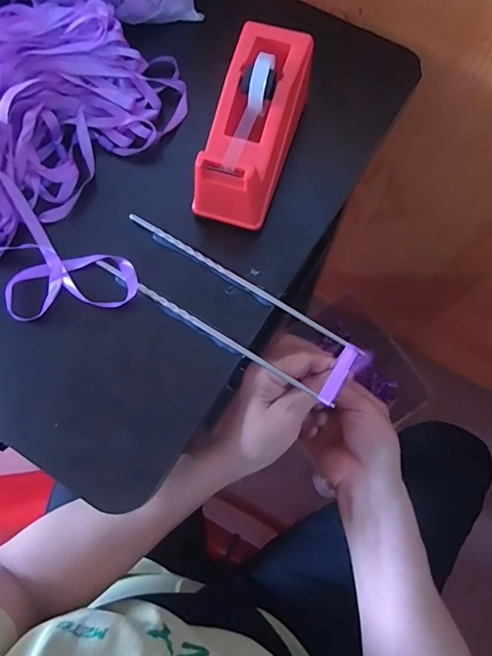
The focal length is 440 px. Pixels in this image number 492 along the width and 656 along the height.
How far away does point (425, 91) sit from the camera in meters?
0.493

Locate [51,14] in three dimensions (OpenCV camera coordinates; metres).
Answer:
(-0.176, -0.284, 0.402)

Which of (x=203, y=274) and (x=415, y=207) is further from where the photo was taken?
(x=415, y=207)

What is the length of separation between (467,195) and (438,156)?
0.230 ft

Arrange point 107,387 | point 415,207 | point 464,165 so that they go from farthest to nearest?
point 415,207, point 464,165, point 107,387

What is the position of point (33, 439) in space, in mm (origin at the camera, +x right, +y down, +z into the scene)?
(-157, 82, 327)

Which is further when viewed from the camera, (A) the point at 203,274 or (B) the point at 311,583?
(B) the point at 311,583

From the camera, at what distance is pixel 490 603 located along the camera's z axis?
1143 mm

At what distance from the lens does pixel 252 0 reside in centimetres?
51.7

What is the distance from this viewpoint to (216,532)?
0.619m

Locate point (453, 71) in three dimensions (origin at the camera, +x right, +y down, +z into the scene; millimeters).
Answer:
(215, -265, 459)

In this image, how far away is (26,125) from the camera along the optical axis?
367mm

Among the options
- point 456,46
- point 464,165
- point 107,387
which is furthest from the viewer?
point 464,165

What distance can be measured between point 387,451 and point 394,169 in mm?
418

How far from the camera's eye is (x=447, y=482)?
0.585 metres

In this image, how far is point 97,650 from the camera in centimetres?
26.1

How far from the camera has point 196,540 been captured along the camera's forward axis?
534mm

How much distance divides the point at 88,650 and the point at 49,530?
116 millimetres

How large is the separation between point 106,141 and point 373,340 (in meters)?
0.831

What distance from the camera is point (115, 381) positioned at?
0.339m

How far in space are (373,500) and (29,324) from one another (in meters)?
0.312

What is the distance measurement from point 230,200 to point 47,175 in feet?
0.562

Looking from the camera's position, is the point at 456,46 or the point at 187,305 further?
the point at 456,46
